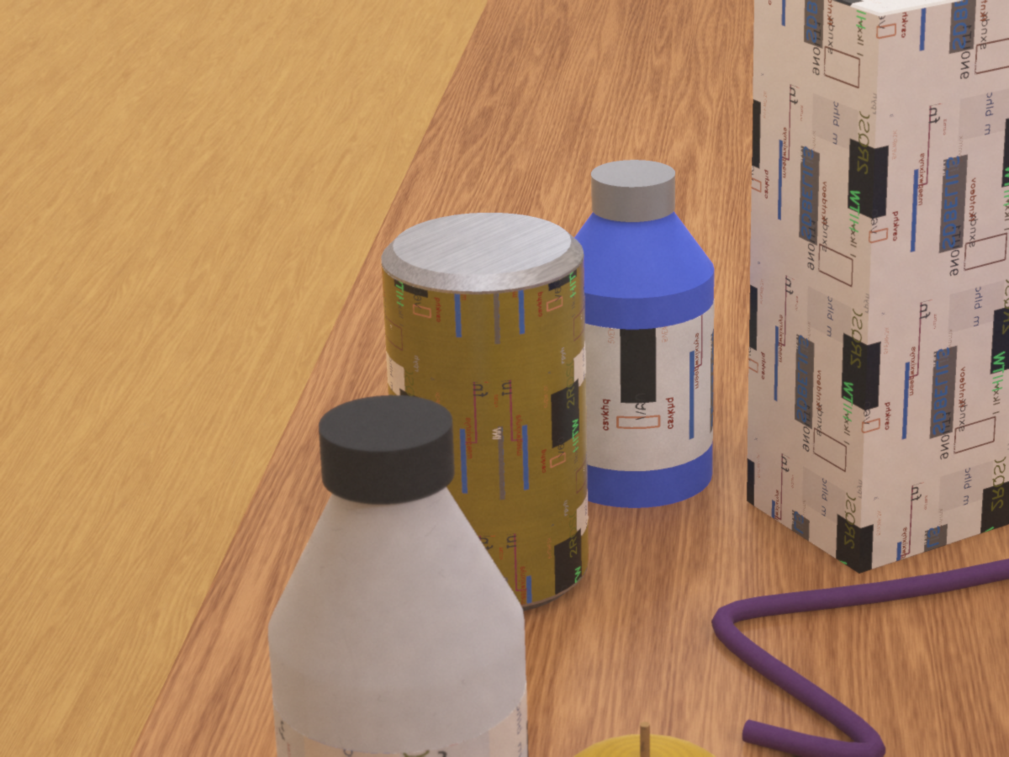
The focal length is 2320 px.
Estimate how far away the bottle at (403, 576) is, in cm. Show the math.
Actual size ≈ 4.8 cm
Edges: (291, 576), (502, 576)
Size in the image = 502 − 291 = 211 px
Depth = focal length × actual size ÷ size in the image = 2320 × 4.8 ÷ 211 = 52.8 cm
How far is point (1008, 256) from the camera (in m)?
0.779
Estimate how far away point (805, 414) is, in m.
0.800
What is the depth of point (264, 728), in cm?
71.5
